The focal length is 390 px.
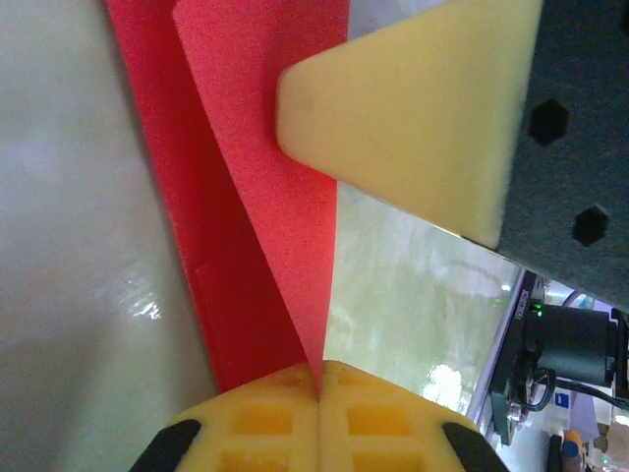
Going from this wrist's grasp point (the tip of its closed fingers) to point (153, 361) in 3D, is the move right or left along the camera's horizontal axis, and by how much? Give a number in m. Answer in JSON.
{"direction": "left", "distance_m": 0.030}

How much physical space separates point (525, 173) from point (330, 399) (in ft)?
0.164

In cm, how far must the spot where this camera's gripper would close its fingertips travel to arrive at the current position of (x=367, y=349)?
4.0

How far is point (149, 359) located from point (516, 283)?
346 millimetres

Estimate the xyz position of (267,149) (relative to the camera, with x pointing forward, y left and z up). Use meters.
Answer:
(0.068, 0.008, 0.015)

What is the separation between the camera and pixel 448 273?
0.195 m

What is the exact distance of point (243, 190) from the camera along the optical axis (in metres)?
0.065

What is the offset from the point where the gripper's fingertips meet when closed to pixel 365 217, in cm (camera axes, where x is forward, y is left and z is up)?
(3.0, -1.5, 3.6)

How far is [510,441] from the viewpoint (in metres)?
0.307

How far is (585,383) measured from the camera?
320 mm

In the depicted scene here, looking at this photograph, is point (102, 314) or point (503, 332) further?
point (503, 332)

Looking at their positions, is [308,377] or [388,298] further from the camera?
[388,298]

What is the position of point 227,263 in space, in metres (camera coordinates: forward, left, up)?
(0.074, 0.017, -0.005)

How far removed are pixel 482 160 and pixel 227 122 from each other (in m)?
0.039

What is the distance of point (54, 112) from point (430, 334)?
166 millimetres

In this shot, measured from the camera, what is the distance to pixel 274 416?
0.229ft

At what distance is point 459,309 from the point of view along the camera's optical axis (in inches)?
8.39

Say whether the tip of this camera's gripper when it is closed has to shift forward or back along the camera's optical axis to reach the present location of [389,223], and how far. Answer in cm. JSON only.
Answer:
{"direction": "forward", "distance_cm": 4.4}

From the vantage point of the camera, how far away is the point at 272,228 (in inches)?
2.69

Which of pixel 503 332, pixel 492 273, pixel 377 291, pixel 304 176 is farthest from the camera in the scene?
pixel 503 332

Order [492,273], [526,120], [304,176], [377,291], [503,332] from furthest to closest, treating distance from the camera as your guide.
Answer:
[503,332] → [492,273] → [377,291] → [304,176] → [526,120]

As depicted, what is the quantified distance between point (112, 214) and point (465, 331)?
0.211 metres

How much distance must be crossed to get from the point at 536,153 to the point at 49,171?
6.7 cm

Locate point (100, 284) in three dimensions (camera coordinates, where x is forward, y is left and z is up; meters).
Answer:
(0.060, 0.034, -0.008)

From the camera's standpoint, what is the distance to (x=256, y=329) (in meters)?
0.080

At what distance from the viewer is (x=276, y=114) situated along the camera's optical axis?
6.8 centimetres

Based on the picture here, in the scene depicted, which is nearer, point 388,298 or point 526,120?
point 526,120
